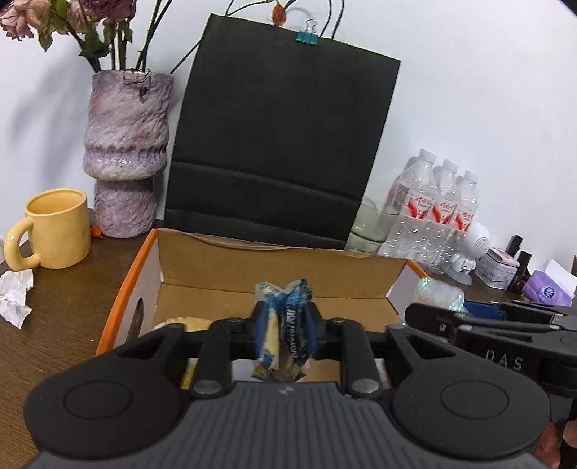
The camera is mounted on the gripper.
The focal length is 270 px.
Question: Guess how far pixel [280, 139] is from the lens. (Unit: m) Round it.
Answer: Approx. 0.31 m

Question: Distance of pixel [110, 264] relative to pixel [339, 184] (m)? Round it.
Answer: Approx. 0.32 m

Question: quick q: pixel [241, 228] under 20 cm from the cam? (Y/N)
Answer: N

